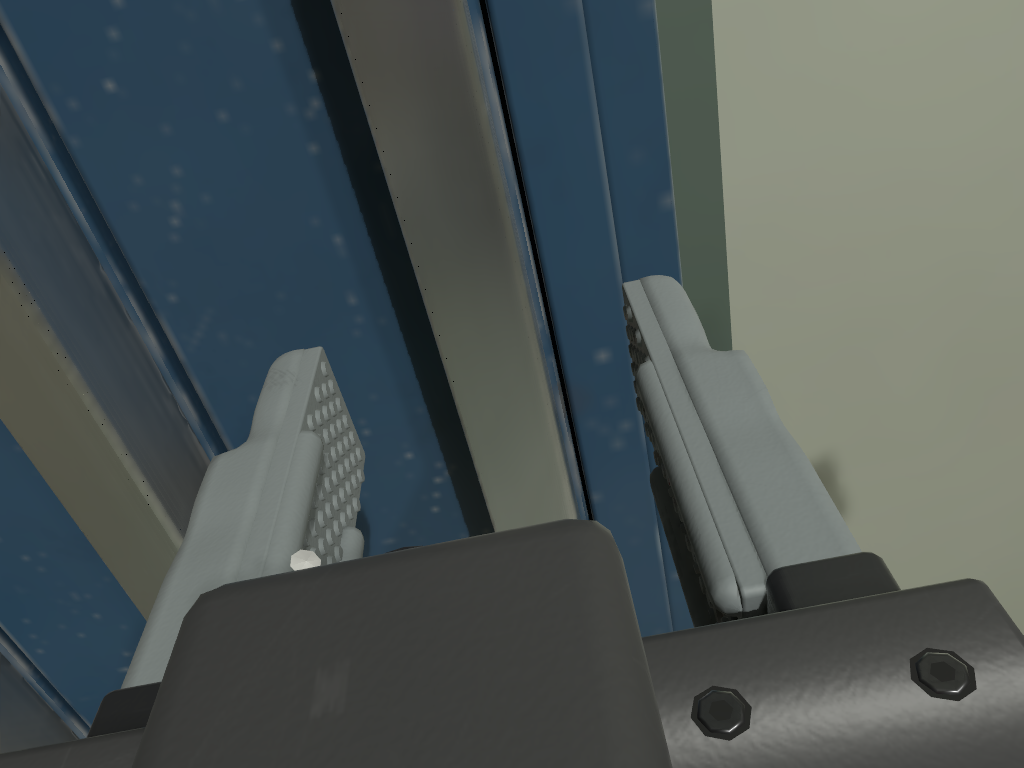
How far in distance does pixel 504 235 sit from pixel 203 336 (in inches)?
3.90

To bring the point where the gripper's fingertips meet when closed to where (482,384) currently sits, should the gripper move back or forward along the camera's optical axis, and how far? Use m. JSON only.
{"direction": "forward", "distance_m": 0.039}

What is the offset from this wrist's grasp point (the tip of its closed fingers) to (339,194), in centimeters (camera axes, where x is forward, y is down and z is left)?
(4.5, -4.6, 3.9)

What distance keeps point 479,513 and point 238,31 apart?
159mm

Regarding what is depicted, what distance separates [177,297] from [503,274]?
9.5 centimetres

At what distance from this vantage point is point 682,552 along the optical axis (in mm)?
122

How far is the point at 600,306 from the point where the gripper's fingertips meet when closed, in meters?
0.08

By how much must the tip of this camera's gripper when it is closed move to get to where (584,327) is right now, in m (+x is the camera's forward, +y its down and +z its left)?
(0.072, -0.014, -0.026)

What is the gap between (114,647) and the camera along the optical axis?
0.966 ft

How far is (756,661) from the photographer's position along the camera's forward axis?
0.07m

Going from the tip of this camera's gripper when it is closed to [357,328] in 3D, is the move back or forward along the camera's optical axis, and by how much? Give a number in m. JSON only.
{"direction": "forward", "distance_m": 0.067}

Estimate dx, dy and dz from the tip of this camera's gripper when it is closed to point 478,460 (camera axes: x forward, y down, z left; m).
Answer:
(0.053, 0.022, 0.004)

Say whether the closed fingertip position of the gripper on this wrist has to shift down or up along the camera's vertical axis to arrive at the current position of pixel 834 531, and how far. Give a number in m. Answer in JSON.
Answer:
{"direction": "down", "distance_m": 0.019}

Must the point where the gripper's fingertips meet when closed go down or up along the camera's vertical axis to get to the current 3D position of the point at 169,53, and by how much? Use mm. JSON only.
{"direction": "up", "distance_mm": 73}

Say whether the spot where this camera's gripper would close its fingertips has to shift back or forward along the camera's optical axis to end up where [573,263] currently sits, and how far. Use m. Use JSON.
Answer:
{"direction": "forward", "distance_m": 0.060}

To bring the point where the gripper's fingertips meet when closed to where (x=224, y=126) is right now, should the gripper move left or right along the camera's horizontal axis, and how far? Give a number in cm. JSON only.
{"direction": "left", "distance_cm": 6.4}

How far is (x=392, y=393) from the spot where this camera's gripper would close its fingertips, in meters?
0.09

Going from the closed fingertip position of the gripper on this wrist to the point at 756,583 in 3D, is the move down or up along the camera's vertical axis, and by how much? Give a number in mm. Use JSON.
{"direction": "down", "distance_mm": 24}

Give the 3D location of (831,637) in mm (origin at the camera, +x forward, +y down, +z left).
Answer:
(69, 22, -27)

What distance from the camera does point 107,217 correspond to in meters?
0.20
